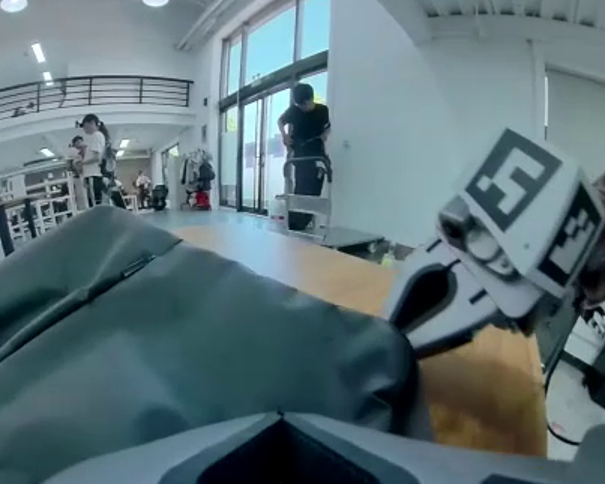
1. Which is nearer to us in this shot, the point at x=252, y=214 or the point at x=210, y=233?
point at x=210, y=233
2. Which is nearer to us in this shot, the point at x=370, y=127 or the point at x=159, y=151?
point at x=370, y=127
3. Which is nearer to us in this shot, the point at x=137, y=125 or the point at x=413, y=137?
point at x=413, y=137
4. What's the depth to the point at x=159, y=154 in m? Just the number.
5.88
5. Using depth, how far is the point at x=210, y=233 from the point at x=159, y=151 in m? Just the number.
6.96
